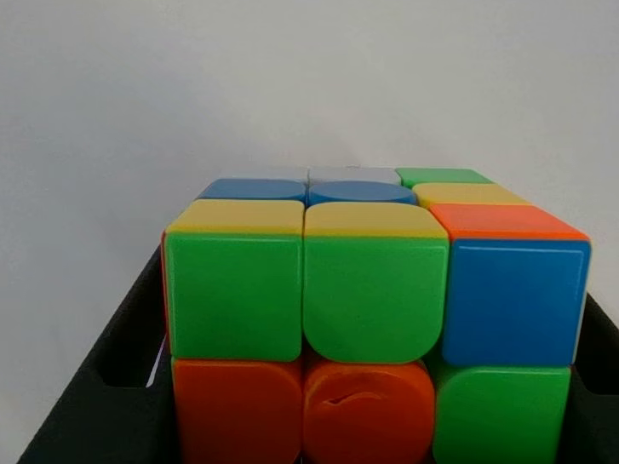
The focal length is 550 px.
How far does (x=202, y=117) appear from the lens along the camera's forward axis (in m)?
0.19

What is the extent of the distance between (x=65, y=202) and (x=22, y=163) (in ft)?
0.07

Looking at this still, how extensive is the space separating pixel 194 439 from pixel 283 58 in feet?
0.48

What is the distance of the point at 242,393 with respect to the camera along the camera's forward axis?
83 mm

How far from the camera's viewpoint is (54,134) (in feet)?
0.62

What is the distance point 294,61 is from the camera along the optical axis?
0.646 ft

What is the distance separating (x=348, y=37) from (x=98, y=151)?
0.10m

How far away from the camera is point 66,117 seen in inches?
7.49

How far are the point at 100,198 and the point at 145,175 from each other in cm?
1.7

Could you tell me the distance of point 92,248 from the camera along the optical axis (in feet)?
0.61

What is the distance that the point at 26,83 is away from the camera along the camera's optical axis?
0.19m

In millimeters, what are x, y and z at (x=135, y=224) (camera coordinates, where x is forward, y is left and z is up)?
(189, 60, 3)

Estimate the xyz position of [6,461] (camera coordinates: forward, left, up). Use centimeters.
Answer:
(17.7, 10.1, -7.6)

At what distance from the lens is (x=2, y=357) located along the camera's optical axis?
18.1 centimetres

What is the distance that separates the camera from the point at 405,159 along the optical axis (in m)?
0.19

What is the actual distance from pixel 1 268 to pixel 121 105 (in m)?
0.07

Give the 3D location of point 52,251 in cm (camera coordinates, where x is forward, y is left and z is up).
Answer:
(18.6, 8.9, -0.7)
